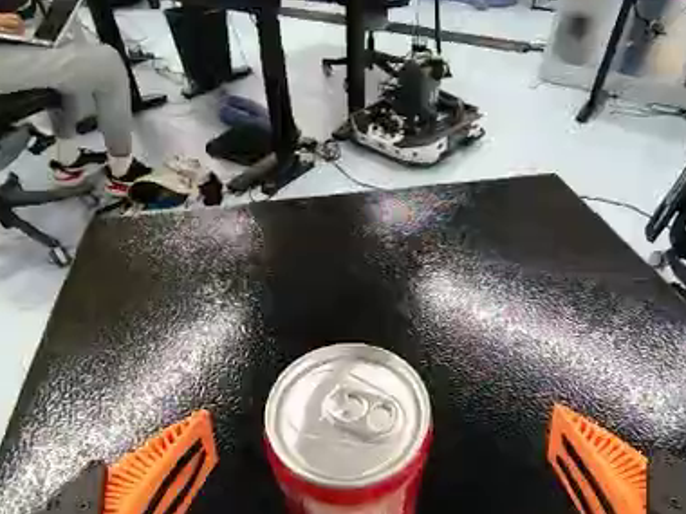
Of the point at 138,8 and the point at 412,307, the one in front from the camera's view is the point at 412,307.
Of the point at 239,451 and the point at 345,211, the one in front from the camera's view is the point at 239,451.
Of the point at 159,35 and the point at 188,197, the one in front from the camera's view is the point at 188,197.
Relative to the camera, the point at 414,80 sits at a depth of 2.24 metres.
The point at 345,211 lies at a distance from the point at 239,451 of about 0.25 metres.
